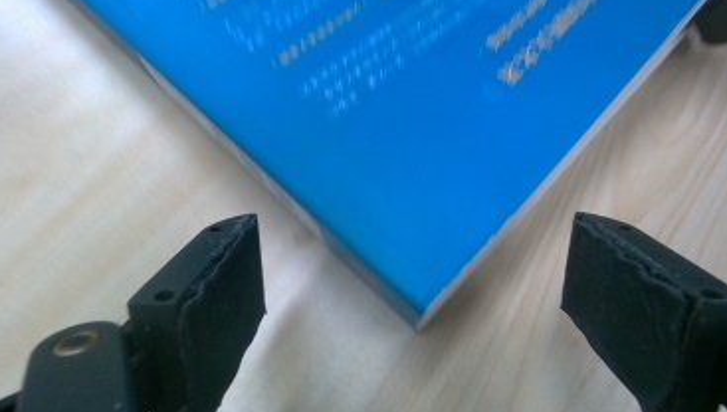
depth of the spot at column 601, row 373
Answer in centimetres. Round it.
12 cm.

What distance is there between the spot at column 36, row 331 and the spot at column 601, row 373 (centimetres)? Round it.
16 cm.

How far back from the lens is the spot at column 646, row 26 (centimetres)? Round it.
13 cm.

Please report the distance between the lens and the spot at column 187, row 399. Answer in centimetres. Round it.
6 cm.

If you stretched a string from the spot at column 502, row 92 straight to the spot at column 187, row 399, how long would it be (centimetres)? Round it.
10 cm.

